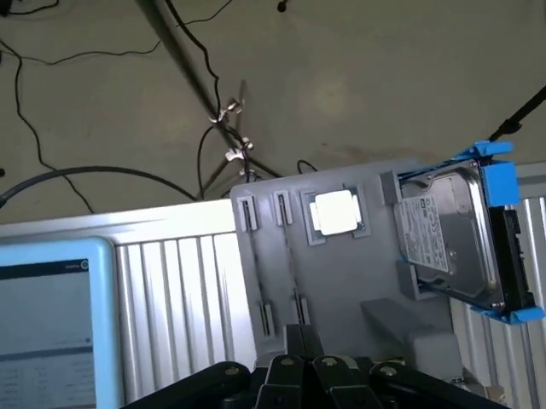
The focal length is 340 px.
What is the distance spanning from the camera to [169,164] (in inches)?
48.40

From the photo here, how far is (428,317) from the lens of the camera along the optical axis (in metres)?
0.354

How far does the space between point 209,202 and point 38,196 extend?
116.0 centimetres

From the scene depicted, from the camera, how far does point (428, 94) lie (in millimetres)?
1247

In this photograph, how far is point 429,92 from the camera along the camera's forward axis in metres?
1.247

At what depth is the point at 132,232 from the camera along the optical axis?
36.5 cm

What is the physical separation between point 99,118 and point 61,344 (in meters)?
1.118

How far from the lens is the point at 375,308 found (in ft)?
1.064

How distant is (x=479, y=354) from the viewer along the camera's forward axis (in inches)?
14.17

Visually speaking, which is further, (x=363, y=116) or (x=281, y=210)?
(x=363, y=116)

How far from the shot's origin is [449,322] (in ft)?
1.173

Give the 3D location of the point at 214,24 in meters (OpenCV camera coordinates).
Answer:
(-0.218, -0.698, 1.261)

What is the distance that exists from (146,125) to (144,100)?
0.098 metres

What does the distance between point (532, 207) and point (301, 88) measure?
100.4 centimetres

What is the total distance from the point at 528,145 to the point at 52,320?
148.4 centimetres

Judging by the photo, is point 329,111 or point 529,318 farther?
point 329,111

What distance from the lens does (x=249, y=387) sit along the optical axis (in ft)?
0.332

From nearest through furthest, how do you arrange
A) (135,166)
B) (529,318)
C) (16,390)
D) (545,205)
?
(529,318) < (16,390) < (545,205) < (135,166)

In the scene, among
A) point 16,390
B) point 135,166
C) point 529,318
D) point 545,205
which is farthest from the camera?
point 135,166

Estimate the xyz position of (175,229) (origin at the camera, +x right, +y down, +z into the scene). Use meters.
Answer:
(-0.105, 0.023, 0.365)

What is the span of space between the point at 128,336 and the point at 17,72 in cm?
137.3

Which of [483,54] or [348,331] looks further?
[483,54]

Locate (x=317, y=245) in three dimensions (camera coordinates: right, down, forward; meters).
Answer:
(0.048, 0.039, 0.355)
